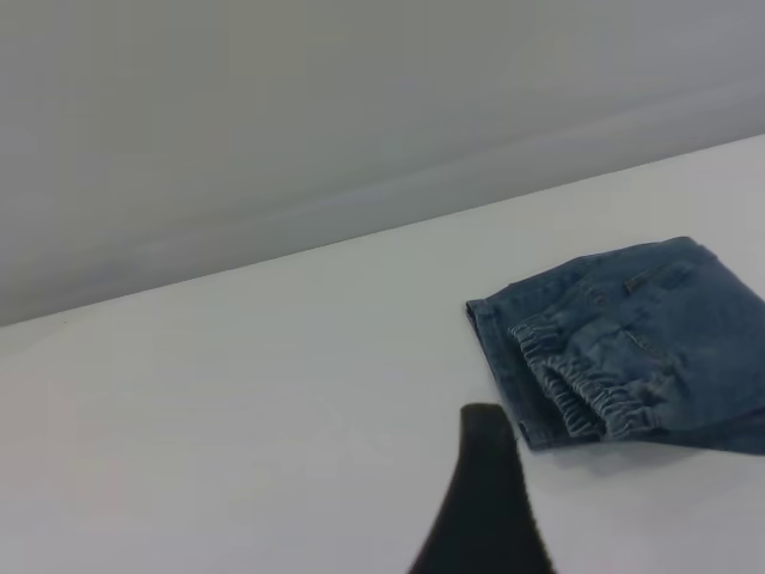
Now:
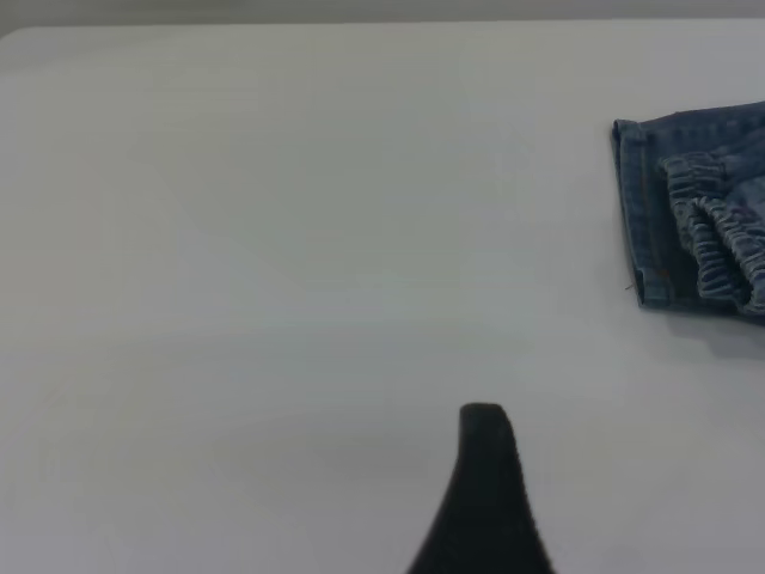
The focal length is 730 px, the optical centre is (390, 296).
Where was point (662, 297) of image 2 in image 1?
[544, 440]
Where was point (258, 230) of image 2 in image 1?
[203, 475]
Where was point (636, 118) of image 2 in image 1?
[481, 296]
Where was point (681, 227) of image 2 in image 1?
[540, 381]
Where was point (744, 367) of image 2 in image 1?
[621, 479]
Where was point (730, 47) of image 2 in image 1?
[533, 218]
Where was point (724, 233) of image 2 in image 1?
[572, 384]
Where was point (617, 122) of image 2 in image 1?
[468, 303]
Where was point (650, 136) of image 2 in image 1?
[496, 309]
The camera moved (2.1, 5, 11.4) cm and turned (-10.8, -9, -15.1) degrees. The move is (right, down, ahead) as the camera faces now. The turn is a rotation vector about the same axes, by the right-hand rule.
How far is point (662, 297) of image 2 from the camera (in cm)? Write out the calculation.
Same point in image 1: (544, 440)
Lens distortion: small
With the camera's turn undone = (544, 440) rotated by (10.8, 9, 15.1) degrees = (636, 356)
Disparity in y = 356 − 297 = 59 px
Pixels from centre = 356 − 296 = 60 px
Depth = (focal length × move down − pixels from centre × move ahead) / disparity = (730 × 5 − 60 × 11.4) / 59 = (3650 − 684) / 59 = 2966 / 59 = 50.3 cm
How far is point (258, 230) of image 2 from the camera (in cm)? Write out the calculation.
Same point in image 1: (203, 475)
Lens distortion: small
With the camera's turn undone = (203, 475) rotated by (10.8, 9, 15.1) degrees = (303, 295)
Disparity in y = 295 − 230 = 65 px
Pixels from centre = 295 − 296 = -1 px
Depth = (focal length × move down − pixels from centre × move ahead) / disparity = (730 × 5 − (-1) × 11.4) / 65 = (3650 − (-11.4)) / 65 = 3661.4 / 65 = 56.3 cm
